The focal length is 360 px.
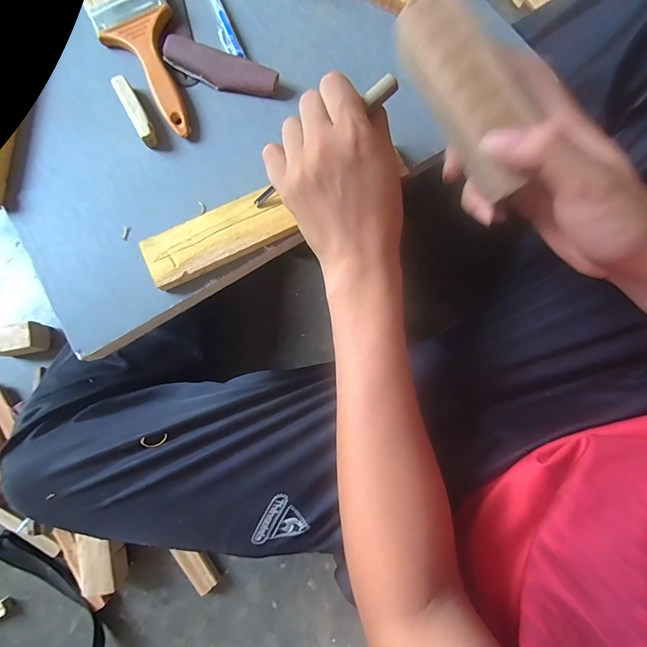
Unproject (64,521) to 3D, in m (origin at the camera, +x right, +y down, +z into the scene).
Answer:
(-0.243, 0.186, 0.336)

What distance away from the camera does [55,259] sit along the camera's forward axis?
0.291 meters

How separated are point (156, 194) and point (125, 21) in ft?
0.576

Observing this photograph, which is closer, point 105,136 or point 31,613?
point 105,136

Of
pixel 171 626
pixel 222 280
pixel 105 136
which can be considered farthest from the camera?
pixel 171 626

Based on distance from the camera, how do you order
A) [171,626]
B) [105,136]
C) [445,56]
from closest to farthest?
[445,56], [105,136], [171,626]

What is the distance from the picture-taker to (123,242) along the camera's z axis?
11.52 inches

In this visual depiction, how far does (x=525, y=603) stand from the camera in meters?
0.190

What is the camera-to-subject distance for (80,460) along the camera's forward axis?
321mm

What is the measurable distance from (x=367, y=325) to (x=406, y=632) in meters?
0.178

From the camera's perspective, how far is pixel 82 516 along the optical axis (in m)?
0.329

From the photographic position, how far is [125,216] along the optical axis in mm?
298

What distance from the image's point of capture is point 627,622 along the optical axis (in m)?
0.178

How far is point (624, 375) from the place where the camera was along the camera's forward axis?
12.11 inches

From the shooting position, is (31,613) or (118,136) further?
(31,613)

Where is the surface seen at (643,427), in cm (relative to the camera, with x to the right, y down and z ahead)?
(23.6, 7.7, 26.5)

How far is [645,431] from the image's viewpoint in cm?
26.4

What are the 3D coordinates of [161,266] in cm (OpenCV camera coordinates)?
(-12.3, -4.3, 27.3)

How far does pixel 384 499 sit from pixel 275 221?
212 millimetres

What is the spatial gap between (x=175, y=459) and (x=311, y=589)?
0.280 metres

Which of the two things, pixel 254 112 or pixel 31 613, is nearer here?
pixel 254 112

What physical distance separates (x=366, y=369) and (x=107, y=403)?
277 mm

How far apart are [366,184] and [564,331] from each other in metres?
0.217
